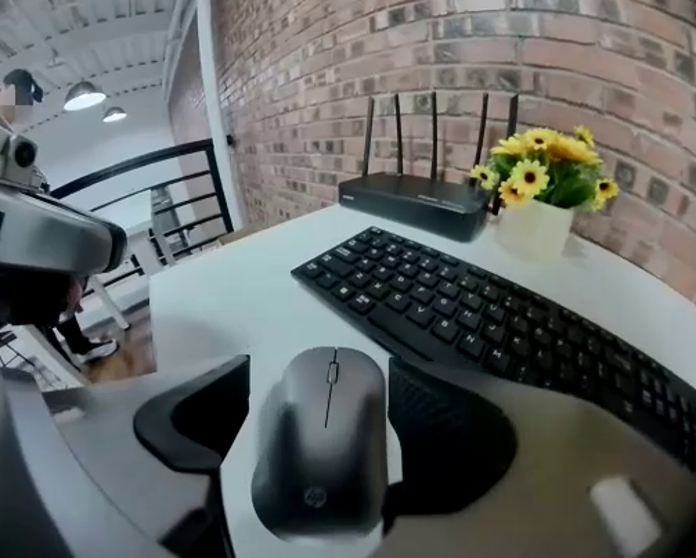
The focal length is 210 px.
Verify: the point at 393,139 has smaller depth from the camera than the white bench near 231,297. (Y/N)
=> N
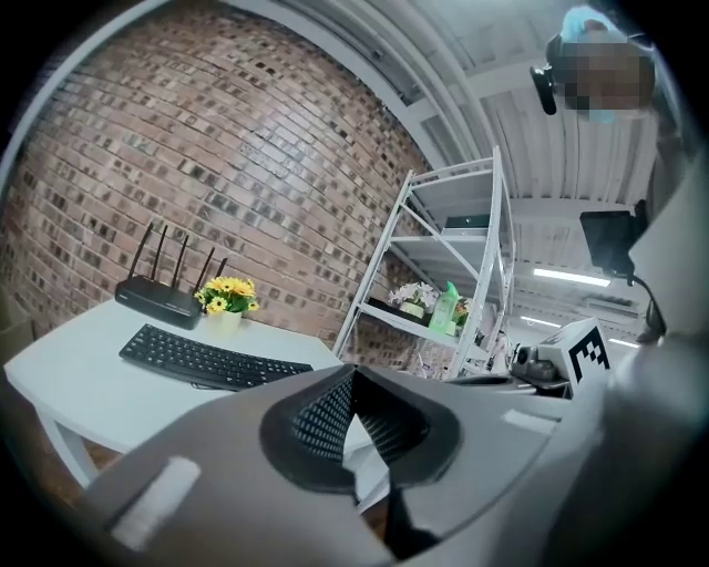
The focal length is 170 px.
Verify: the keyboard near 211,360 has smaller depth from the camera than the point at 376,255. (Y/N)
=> Y
